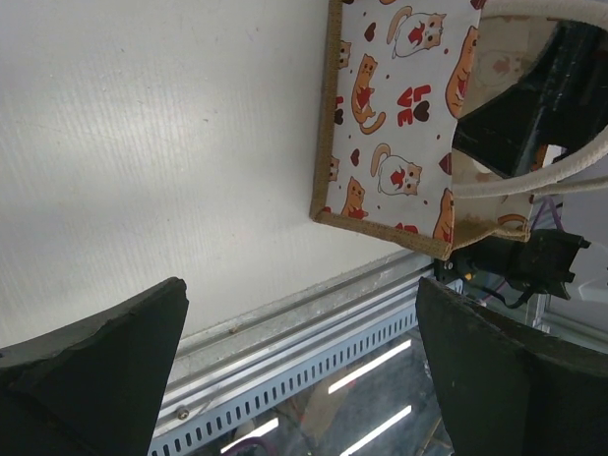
Q1. Could you estimate how far the cream looped handles near (537, 182) is from the camera?
A. 21.6 cm B. 11.1 cm C. 5.7 cm
A1. A

Q2. Along the viewing direction, how far away is point (392, 344)?
A. 53.2 cm B. 28.8 cm
A2. A

Q3. Tell me which of point (260, 273) and point (503, 357) sits nearer to the lens.
A. point (260, 273) B. point (503, 357)
A3. B

